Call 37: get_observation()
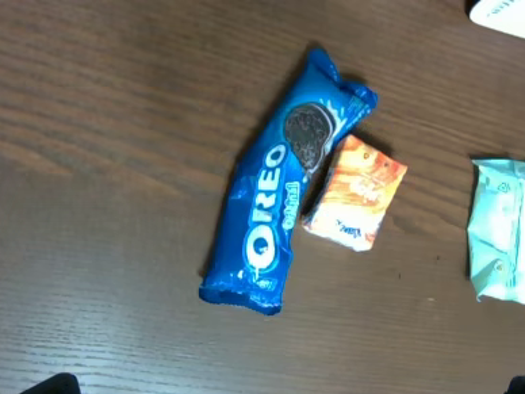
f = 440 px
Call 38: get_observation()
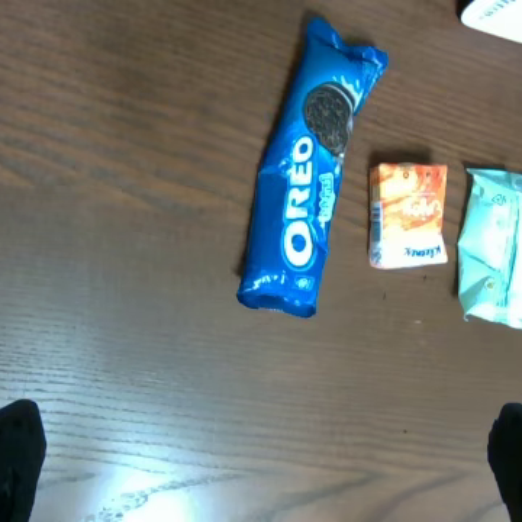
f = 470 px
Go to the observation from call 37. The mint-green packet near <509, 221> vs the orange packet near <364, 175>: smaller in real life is the orange packet.
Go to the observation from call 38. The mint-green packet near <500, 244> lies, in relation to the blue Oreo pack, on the right side of it in the image.
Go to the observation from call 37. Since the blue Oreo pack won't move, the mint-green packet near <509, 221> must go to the left in the image to meet it.
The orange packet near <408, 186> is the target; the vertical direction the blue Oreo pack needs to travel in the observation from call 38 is down.
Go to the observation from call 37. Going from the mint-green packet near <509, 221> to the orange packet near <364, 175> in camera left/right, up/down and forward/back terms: 5.0 in left, 1.2 in up and 1.8 in back.
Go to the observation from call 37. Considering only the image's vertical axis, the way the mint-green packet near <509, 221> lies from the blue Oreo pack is down.
